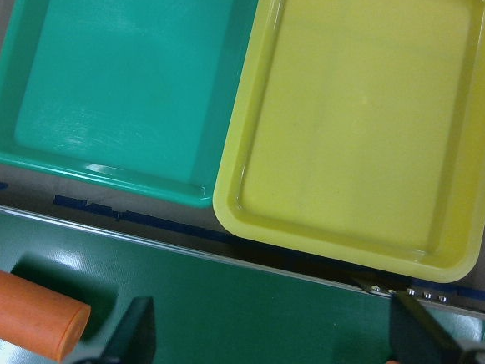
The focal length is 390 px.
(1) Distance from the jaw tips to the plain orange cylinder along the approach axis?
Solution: ~134 mm.
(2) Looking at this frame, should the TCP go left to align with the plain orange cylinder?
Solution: Yes.
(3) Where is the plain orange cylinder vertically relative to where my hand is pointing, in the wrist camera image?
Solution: 75 mm down.
